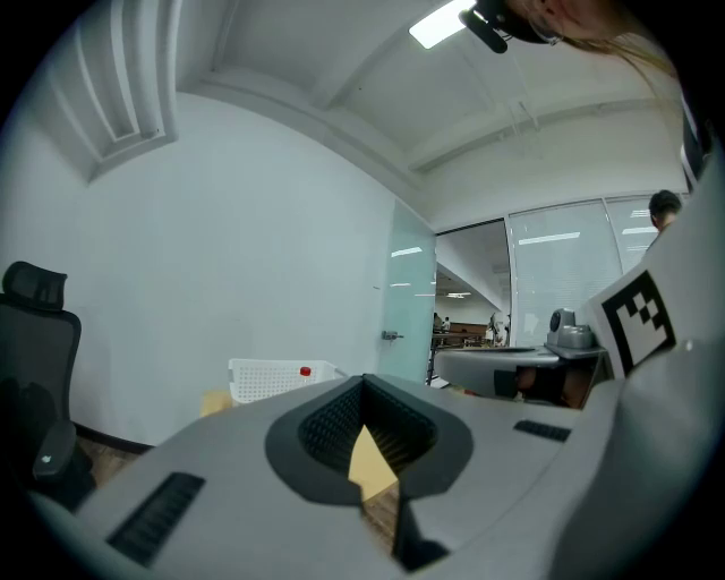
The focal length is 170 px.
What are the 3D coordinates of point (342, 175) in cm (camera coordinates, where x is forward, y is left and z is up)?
(132.6, 17.6, 100.5)

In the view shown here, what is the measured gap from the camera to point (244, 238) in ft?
2.869

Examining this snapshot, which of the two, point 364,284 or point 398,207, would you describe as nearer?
point 364,284

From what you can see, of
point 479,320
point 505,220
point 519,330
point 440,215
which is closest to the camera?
point 519,330

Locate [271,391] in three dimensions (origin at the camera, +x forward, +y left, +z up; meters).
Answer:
(0.501, 0.317, -0.352)

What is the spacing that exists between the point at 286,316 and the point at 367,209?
1.158 metres

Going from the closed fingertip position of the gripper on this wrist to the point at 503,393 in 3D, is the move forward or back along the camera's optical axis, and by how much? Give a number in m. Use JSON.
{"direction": "back", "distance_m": 0.023}

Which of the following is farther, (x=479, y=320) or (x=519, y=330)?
(x=479, y=320)

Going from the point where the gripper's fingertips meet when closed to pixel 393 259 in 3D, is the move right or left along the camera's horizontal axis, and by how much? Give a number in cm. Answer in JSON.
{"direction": "right", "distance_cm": 28.4}

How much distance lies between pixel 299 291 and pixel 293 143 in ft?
3.819

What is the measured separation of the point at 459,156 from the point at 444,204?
89.5cm

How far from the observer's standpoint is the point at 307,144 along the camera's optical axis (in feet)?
3.646

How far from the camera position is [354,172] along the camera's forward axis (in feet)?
4.621

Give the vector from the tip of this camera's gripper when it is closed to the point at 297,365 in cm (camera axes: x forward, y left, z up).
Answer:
(46.4, 24.7, -22.3)

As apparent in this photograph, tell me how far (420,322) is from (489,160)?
7.909 feet

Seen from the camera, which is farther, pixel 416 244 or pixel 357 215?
pixel 416 244

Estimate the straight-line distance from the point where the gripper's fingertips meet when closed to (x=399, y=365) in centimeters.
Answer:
166.5

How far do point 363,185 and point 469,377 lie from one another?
172.7 centimetres

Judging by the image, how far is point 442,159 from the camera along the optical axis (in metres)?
2.139

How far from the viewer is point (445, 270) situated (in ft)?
9.108

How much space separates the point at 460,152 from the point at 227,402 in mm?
3515

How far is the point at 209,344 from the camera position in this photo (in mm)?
731

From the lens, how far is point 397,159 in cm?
203.1

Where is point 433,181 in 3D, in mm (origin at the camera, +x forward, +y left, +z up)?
(2306, -1099, 1692)

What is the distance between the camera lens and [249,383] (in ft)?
1.507

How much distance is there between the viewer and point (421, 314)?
6.067ft

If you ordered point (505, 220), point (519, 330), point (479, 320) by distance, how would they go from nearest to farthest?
point (519, 330), point (505, 220), point (479, 320)
